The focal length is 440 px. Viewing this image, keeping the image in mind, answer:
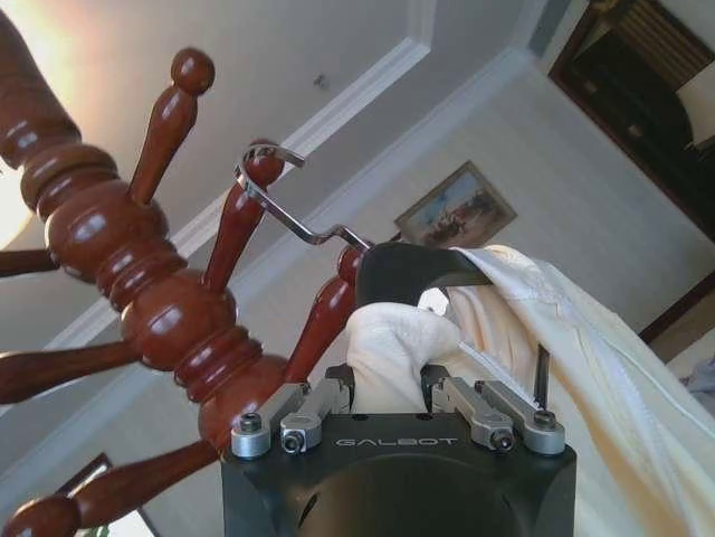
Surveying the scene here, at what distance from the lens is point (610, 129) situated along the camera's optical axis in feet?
11.283

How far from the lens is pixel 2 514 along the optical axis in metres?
3.579

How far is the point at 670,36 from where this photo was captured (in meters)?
2.478

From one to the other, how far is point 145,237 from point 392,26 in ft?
8.434

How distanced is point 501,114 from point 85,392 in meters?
4.001

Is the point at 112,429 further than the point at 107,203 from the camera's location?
Yes

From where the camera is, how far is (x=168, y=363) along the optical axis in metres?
0.312

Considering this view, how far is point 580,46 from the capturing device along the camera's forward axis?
10.290 feet

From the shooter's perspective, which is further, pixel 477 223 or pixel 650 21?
pixel 477 223

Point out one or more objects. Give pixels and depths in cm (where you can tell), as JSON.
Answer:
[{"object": "clothes hanger", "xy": [402, 274]}, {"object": "dark red wooden post", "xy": [169, 303], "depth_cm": 31.1}]

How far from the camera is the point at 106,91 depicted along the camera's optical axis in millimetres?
1548

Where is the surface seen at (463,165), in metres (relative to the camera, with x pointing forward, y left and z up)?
(3.614, -0.840, 0.898)

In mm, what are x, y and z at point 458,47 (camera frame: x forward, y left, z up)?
(3007, -672, 1557)

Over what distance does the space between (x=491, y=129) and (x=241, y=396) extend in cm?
374.5

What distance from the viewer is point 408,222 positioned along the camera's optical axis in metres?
3.607

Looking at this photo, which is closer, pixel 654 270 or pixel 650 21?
pixel 650 21

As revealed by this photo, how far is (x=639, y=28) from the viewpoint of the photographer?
102.20 inches

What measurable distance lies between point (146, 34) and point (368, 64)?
4.769 ft
